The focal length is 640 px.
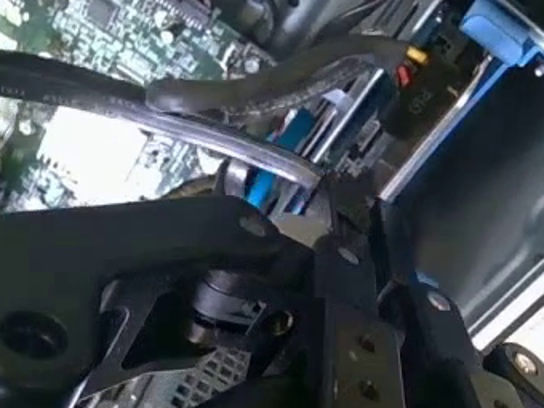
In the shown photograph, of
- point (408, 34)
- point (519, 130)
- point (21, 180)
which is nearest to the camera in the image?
point (408, 34)

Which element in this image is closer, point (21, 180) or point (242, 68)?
point (242, 68)

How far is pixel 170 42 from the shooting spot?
311 mm

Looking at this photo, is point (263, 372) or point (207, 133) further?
point (207, 133)

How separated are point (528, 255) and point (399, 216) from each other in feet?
0.216

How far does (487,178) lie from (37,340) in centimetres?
20.5

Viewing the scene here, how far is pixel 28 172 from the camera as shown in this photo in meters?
0.361

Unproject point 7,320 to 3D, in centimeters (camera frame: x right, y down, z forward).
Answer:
(-2.9, 1.3, 7.2)

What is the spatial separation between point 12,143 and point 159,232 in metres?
0.287

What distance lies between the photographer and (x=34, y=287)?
0.252 ft

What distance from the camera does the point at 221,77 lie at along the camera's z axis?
31.5cm

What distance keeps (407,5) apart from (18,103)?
225 mm

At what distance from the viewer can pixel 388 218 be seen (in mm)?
144

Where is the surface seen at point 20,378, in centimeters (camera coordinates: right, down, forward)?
(-2.5, 1.8, 6.6)

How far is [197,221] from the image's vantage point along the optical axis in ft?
0.338

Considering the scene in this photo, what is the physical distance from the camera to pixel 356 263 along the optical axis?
116 mm

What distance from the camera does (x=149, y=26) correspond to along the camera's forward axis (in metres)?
0.311

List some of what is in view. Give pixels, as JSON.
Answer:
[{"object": "black flat wire", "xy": [114, 84]}]
